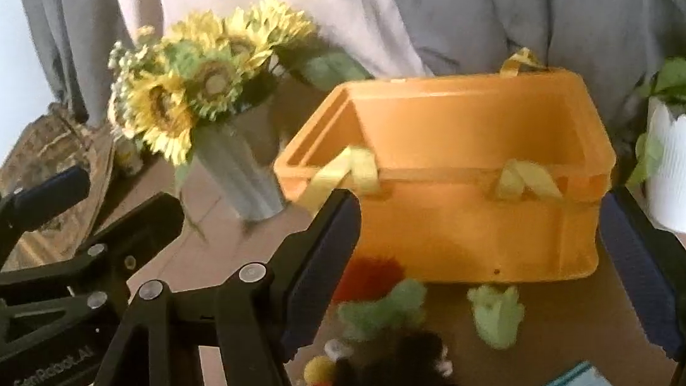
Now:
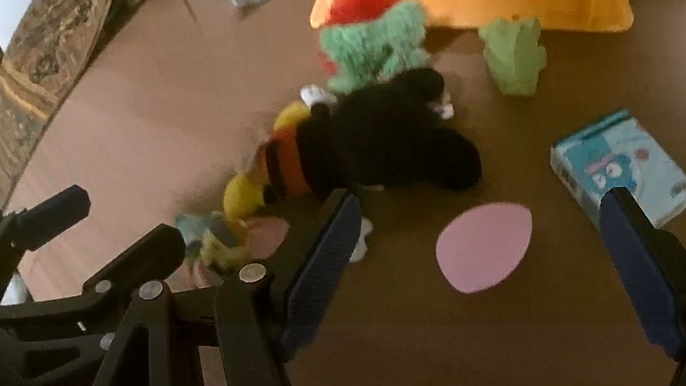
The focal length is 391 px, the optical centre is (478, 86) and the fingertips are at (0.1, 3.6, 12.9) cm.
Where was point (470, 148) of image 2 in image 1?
out of view
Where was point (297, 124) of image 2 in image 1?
[331, 384]
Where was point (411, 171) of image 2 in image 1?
out of view
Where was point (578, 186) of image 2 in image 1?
out of view
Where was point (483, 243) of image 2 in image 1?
out of view
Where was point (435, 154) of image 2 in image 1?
out of view
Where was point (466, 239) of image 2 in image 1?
out of view
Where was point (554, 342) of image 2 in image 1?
out of view
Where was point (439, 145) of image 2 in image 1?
out of view
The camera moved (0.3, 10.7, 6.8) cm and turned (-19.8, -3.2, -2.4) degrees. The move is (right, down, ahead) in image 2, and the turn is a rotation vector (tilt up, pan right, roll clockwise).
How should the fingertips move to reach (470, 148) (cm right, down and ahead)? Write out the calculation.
Match in image 1: out of view, so can't triangulate
Depth by eye ≈ 22.2 cm
Right of the camera = (x - centre x) × depth / focal length = (470 - 478) × 22.2 / 391 = -0.5 cm
Down from the camera = (y - centre y) × depth / focal length = (148 - 86) × 22.2 / 391 = 3.5 cm
From the fingertips = (right, down, depth) - fingertips = (-0.5, 3.5, 22.2) - (0.1, 3.6, 12.9) = (-0.6, -0.1, 9.3) cm
Would the fingertips close on that exact spot? no
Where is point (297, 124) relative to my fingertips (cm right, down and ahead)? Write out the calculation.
Match in image 1: (331, 384)
Lens distortion: too large to triangulate
Depth by eye ≈ 20.6 cm
Right of the camera ≈ -10.4 cm
Down from the camera ≈ 2.2 cm
From the fingertips = (right, down, depth) - fingertips = (-10.4, 2.2, 20.6) - (0.1, 3.6, 12.9) = (-10.5, -1.4, 7.7) cm
Would the fingertips close on that exact spot? no
